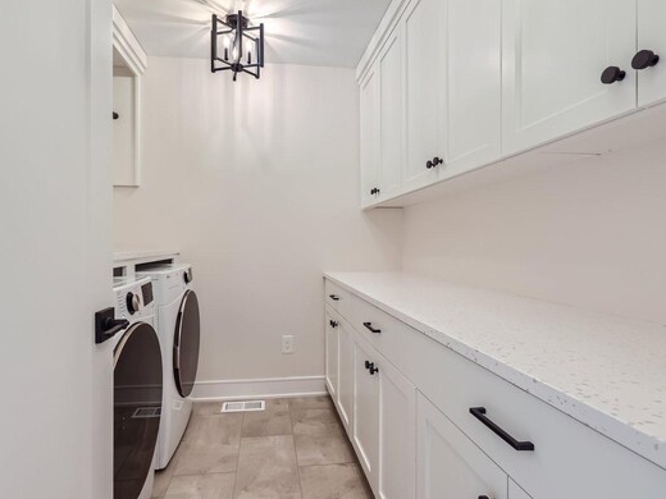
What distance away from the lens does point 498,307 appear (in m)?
1.13

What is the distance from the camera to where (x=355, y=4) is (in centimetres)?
181

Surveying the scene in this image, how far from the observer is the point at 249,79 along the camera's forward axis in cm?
232

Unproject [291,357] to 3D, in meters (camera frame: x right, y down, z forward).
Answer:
(-0.31, 0.78, 2.41)

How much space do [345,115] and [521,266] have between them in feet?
5.49

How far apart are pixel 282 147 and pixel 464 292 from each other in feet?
5.23

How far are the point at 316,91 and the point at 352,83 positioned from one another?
0.91 ft

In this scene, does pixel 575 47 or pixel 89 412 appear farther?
pixel 575 47

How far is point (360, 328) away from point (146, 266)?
4.28 feet

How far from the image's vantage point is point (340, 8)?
183 cm

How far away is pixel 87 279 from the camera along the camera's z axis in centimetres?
66

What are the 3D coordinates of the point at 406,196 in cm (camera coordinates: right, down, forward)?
(41, -31, 194)

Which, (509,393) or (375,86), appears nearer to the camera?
(509,393)

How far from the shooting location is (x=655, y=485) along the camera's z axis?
39 centimetres

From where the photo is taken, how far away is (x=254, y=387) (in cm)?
235

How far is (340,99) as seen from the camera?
2470mm

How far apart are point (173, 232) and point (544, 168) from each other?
6.96ft

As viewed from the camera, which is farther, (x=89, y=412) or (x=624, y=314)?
(x=624, y=314)

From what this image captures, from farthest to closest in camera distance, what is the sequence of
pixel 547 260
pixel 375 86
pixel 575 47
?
pixel 375 86, pixel 547 260, pixel 575 47

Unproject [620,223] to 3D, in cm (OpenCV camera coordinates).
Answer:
(81, -8, 100)

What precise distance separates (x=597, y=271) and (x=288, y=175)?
72.6 inches

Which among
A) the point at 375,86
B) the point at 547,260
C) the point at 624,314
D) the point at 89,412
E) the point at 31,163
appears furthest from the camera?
the point at 375,86

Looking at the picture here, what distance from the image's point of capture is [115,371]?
3.12 feet
